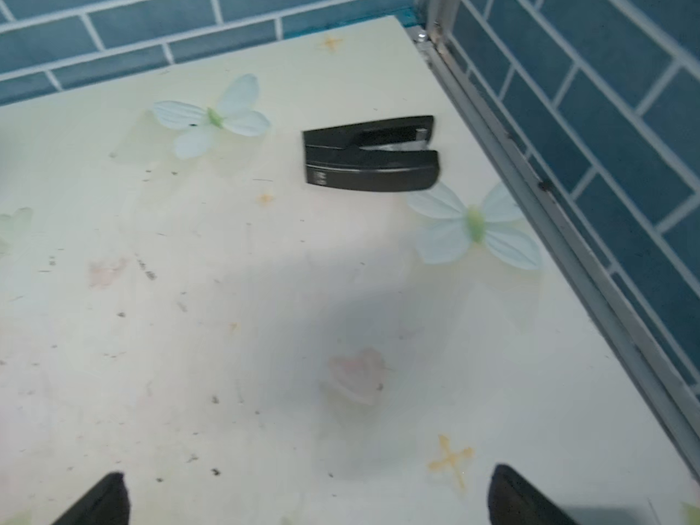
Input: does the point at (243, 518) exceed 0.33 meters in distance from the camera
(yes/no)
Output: no
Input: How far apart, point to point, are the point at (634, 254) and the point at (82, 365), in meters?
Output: around 0.398 meters
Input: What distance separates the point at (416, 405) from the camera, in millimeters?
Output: around 225 millimeters
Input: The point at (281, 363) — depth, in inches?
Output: around 9.1 inches
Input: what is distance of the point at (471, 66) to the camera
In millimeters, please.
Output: around 440 millimeters
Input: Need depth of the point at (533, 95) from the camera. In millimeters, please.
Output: around 361 millimeters
